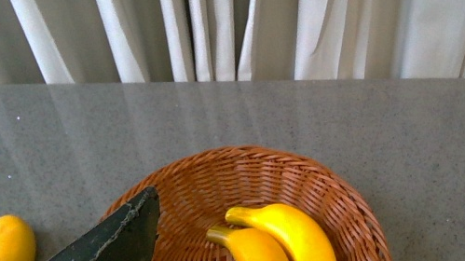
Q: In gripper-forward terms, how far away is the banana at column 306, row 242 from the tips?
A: Roughly 135 mm ahead of the tips.
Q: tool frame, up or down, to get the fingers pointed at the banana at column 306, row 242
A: It's down.
